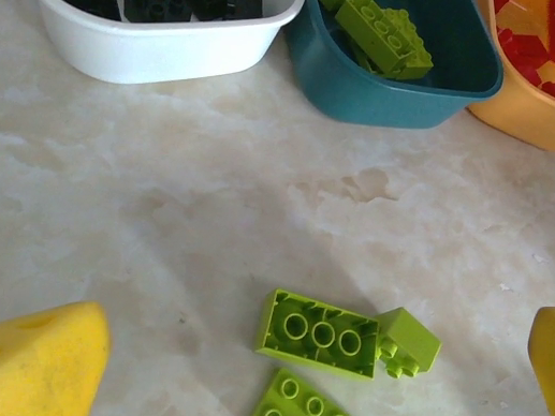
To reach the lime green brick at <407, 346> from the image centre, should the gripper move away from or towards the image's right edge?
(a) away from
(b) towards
b
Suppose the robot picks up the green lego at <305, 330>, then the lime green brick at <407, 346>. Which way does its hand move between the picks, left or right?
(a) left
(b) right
b
